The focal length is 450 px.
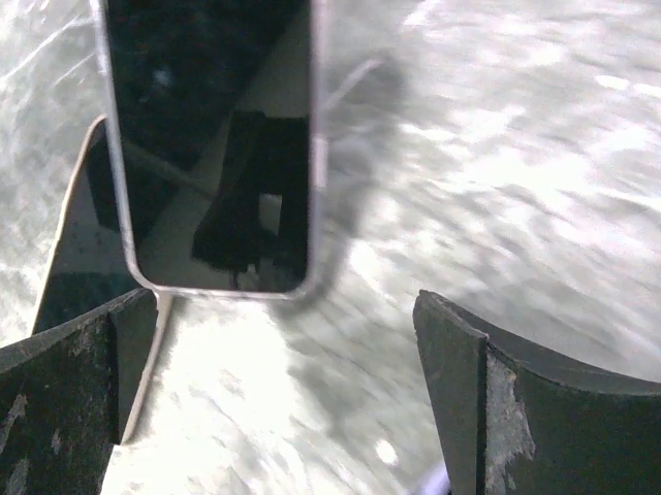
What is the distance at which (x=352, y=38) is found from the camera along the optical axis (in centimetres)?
18.3

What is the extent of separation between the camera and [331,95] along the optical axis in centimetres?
18.4

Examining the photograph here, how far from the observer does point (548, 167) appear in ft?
0.501

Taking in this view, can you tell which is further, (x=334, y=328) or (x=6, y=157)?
(x=6, y=157)

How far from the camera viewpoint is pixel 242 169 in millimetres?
149

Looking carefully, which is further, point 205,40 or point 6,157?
point 6,157

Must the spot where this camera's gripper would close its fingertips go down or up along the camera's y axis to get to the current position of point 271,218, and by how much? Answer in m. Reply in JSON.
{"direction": "up", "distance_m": 0.028}

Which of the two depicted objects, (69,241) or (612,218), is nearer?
(612,218)

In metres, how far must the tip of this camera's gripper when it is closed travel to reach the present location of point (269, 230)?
0.026

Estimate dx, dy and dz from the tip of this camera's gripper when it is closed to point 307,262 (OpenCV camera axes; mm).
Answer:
(7, -13, 11)

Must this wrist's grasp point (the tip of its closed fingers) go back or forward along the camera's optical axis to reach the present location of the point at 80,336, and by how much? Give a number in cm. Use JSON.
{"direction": "back", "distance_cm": 5.2}

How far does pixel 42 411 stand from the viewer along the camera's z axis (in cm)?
8.2

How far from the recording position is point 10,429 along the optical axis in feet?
0.238

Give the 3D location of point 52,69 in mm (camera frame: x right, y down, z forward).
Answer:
(-163, -104, 250)

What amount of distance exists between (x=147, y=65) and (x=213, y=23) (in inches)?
1.00

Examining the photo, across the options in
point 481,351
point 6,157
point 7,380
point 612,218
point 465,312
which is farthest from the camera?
point 6,157

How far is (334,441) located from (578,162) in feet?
0.424

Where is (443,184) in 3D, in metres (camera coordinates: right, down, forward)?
(0.040, -0.023, 0.164)

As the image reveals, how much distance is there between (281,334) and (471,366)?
3.73 inches

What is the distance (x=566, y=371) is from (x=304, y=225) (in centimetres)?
9.5

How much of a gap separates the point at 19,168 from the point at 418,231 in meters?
0.236

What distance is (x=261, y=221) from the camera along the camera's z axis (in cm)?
15.5

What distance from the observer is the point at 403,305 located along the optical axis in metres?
0.165

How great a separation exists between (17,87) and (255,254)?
0.219 m

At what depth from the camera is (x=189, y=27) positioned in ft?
0.442

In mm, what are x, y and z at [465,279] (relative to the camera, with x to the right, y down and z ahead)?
(46, 11, 158)

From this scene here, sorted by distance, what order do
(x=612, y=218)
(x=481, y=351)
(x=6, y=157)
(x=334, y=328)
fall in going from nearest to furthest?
(x=481, y=351) < (x=612, y=218) < (x=334, y=328) < (x=6, y=157)
